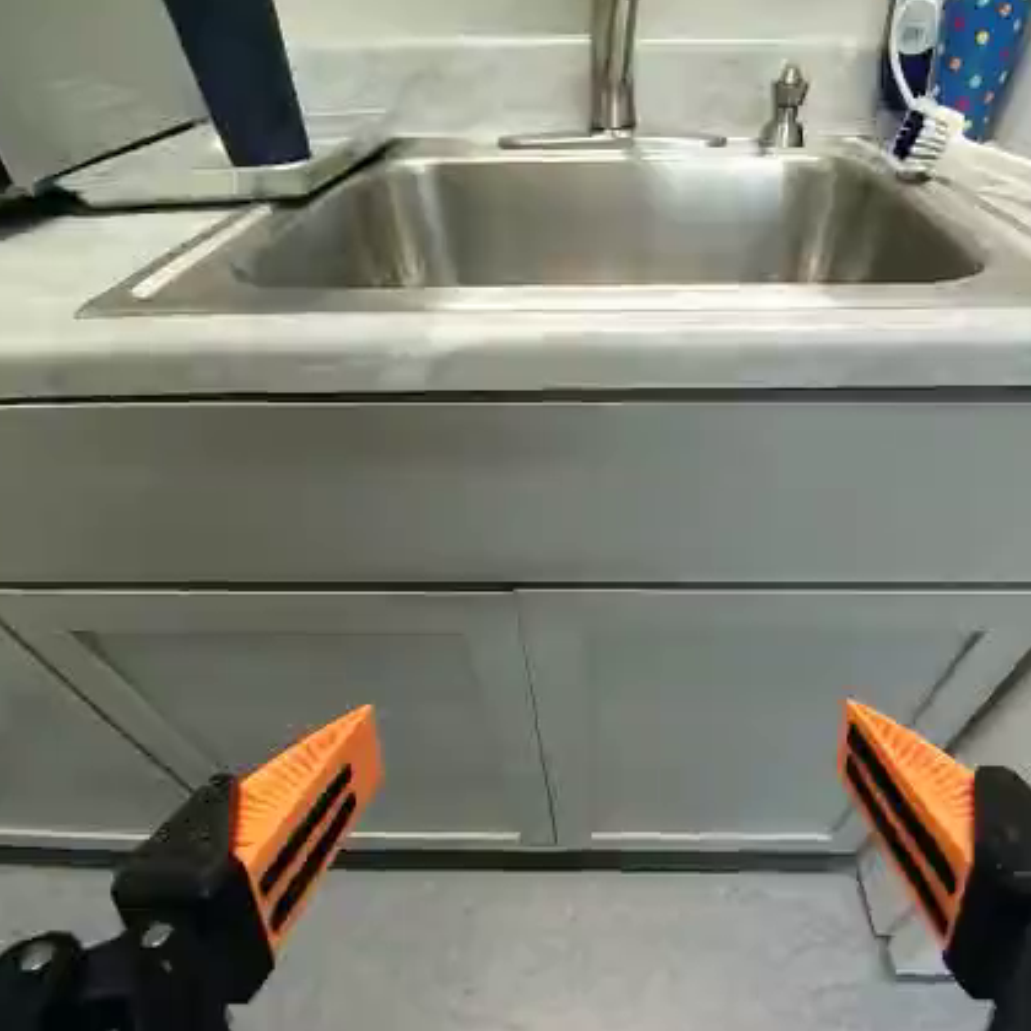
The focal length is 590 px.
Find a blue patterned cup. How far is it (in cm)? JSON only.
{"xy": [980, 45], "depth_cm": 58.9}
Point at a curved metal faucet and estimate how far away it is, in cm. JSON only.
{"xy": [617, 55], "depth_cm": 67.8}
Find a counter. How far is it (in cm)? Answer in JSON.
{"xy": [828, 354], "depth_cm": 32.6}
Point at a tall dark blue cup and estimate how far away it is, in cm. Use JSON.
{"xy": [231, 72], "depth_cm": 46.2}
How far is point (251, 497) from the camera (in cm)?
39.6
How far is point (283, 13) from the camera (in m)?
0.676
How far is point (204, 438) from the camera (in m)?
0.361
